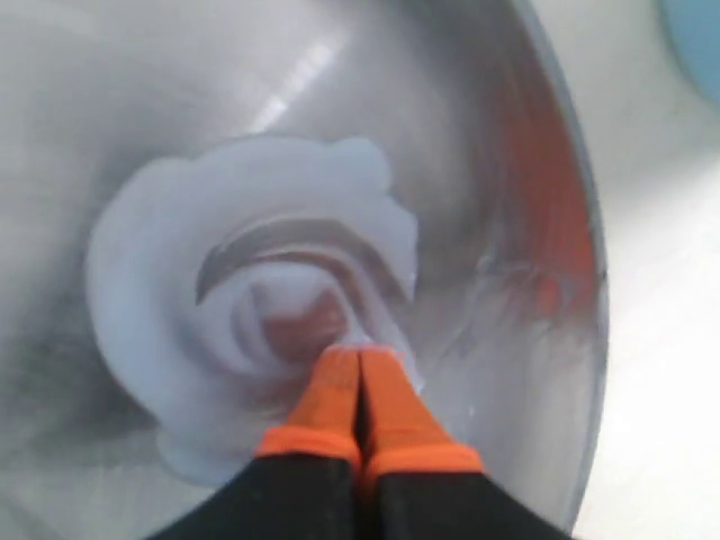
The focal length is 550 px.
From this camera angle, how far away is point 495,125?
116mm

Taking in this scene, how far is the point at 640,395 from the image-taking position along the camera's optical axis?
15.3 centimetres

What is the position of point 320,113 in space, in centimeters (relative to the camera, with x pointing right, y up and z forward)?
(-0.7, 2.5, 10.6)

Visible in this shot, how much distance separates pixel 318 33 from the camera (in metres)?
0.10

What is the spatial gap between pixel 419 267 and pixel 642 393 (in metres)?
0.08

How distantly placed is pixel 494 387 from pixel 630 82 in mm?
77

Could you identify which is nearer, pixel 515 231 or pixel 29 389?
pixel 29 389

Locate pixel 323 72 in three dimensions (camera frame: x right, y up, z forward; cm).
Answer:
(-0.6, 3.2, 10.4)

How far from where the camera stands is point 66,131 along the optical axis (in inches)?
3.70

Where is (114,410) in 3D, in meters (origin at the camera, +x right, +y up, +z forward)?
(-0.047, -0.032, 0.108)

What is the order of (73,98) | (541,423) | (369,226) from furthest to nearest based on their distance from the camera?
(541,423)
(369,226)
(73,98)

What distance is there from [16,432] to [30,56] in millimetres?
67

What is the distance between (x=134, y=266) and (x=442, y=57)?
0.07 metres

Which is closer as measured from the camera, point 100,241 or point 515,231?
point 100,241

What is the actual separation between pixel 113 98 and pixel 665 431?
16.4cm

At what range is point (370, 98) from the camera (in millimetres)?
108

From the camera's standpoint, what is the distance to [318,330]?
0.12m

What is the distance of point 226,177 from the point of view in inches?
4.11

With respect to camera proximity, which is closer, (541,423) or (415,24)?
(415,24)

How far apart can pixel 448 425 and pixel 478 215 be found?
0.166 ft

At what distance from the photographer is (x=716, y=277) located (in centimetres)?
15.2

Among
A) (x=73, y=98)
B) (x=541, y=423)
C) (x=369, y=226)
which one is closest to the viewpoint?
(x=73, y=98)

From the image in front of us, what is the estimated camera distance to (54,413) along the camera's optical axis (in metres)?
0.10
